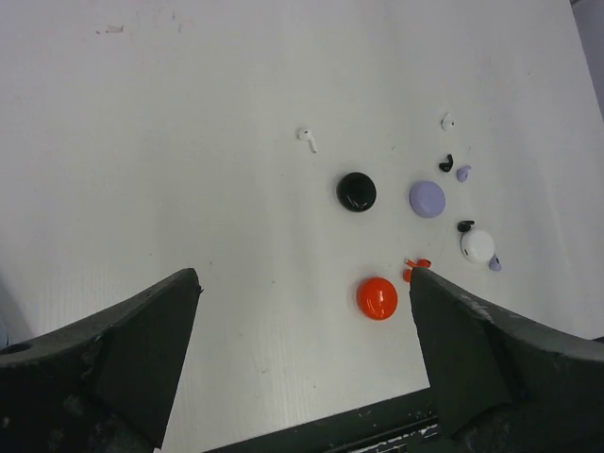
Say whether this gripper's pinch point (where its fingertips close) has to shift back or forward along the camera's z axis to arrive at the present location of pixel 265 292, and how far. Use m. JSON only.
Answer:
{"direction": "forward", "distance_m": 0.241}

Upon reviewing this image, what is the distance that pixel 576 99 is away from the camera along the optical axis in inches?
26.75

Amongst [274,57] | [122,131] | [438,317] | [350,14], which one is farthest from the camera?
[350,14]

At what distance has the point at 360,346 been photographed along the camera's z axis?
41.9 cm

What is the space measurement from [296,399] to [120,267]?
220mm

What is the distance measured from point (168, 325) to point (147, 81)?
348mm

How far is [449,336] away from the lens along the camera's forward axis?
10.7 cm

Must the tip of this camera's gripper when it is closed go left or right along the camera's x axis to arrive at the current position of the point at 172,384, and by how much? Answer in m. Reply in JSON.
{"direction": "left", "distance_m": 0.043}

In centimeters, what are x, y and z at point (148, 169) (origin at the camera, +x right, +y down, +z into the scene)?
(-16.0, -5.7, 36.9)

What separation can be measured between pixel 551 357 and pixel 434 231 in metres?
0.446

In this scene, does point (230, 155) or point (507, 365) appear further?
point (230, 155)

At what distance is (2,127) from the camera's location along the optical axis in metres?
0.328

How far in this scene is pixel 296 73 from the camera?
18.04 inches

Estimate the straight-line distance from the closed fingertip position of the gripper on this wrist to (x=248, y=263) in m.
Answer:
0.247

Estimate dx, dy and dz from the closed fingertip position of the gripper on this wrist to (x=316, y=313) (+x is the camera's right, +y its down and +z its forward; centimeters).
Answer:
(1.2, 7.8, 25.7)

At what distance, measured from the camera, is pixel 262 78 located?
43.8 centimetres

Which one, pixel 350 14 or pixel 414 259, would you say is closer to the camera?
pixel 414 259

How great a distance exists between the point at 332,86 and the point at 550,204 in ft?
1.339

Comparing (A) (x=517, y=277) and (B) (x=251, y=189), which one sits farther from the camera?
(A) (x=517, y=277)

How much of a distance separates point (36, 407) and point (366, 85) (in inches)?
19.85

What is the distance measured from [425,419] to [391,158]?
1.068 feet

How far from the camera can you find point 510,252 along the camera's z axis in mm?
537

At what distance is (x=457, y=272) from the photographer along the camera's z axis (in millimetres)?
492

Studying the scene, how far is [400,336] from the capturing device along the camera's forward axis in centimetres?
44.1

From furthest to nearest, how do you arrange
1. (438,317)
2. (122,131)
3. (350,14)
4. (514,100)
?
(514,100) → (350,14) → (122,131) → (438,317)

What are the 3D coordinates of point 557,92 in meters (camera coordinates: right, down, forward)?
(0.453, -0.241, 0.661)

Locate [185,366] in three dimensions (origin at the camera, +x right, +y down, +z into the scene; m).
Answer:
(-0.116, 0.133, 0.347)
